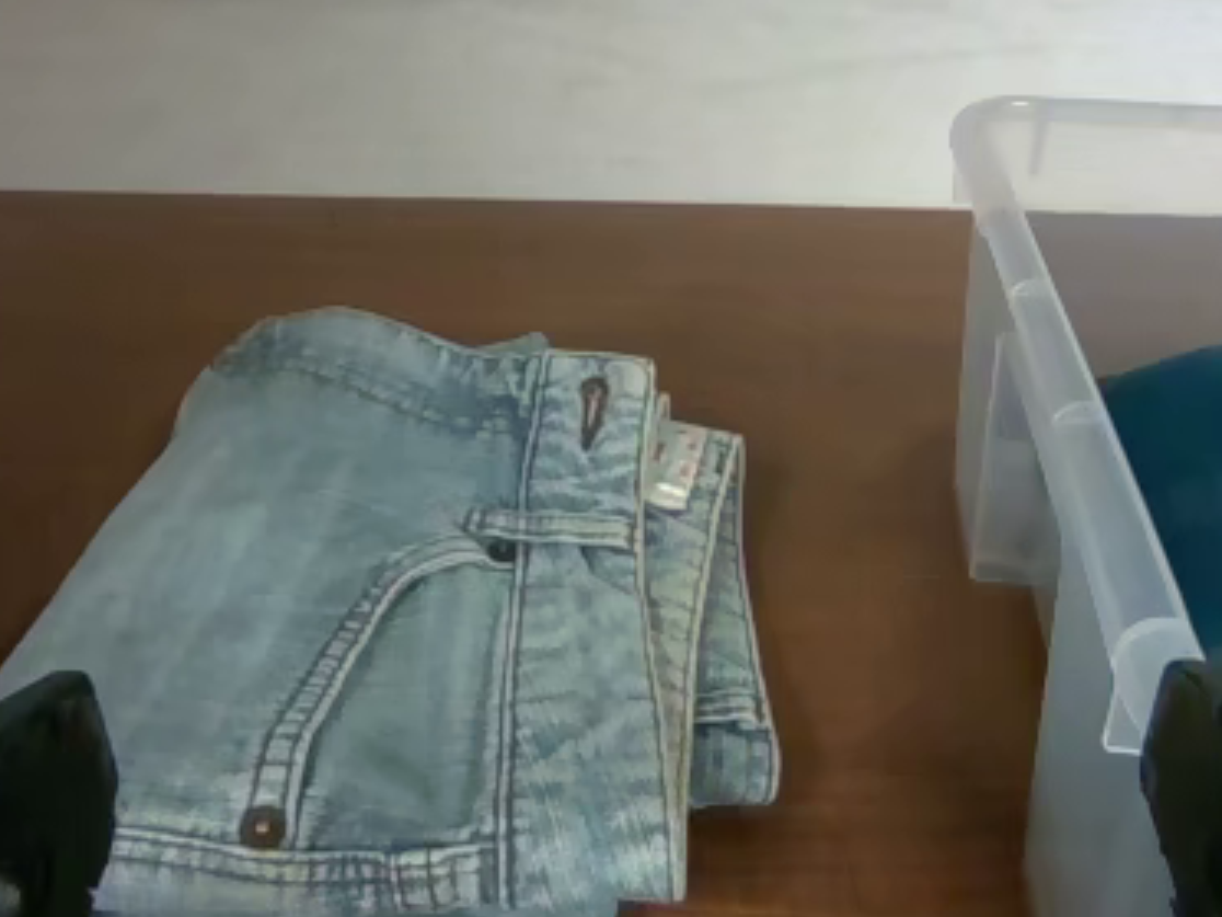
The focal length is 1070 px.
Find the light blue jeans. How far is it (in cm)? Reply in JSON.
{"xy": [395, 622], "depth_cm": 29.5}
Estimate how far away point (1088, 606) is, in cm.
16.9
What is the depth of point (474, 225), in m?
0.610
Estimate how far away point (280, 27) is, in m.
0.599
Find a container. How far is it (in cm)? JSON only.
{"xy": [1171, 215], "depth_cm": 35.9}
